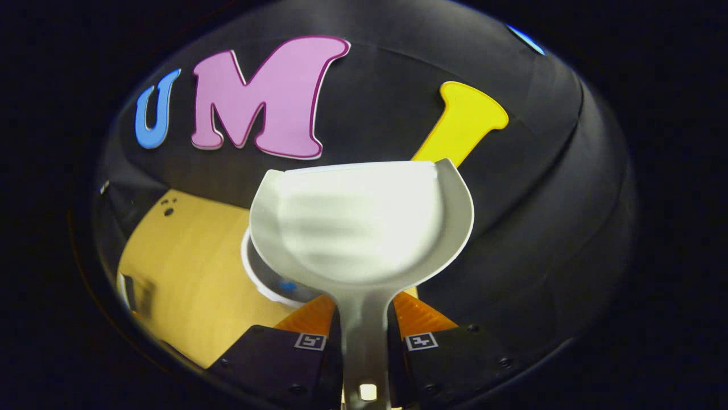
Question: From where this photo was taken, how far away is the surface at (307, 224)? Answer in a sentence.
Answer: In this image, the depth of the surface at (307, 224) is roughly 16.0 cm.

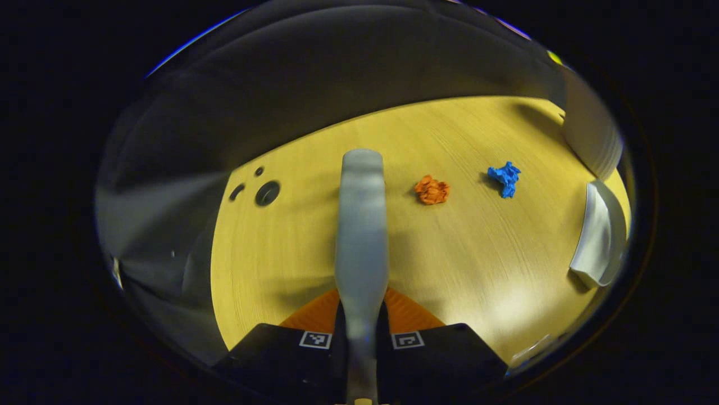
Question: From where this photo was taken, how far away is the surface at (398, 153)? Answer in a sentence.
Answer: In this image, the depth of the surface at (398, 153) is roughly 24.4 cm.

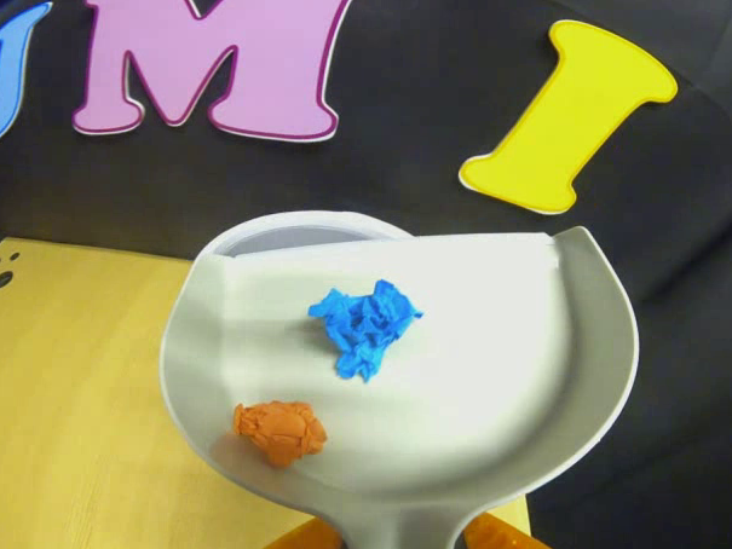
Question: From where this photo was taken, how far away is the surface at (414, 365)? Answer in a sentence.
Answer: In this image, the depth of the surface at (414, 365) is roughly 14.8 cm.

